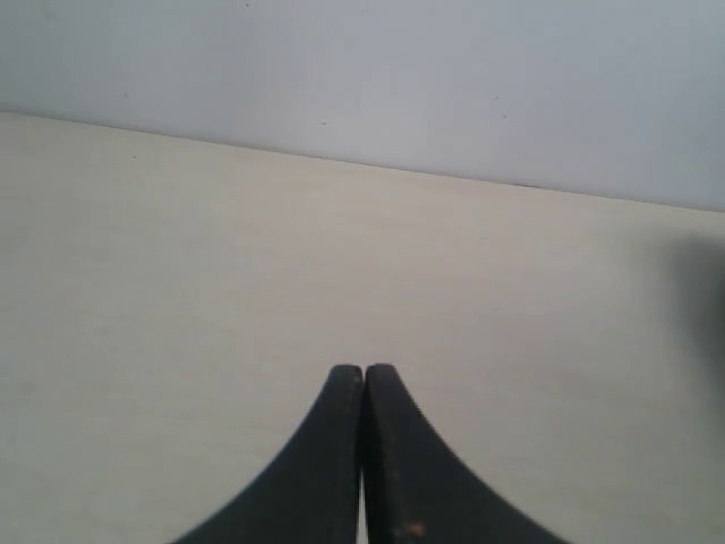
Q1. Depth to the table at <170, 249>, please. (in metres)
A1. 0.491 m

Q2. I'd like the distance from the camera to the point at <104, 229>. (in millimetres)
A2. 506 mm

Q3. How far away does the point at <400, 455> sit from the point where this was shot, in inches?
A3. 3.2 in

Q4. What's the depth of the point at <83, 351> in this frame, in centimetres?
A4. 37.7 cm

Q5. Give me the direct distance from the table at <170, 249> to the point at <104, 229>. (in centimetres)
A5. 6.8 cm

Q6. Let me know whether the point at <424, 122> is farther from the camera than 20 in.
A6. yes

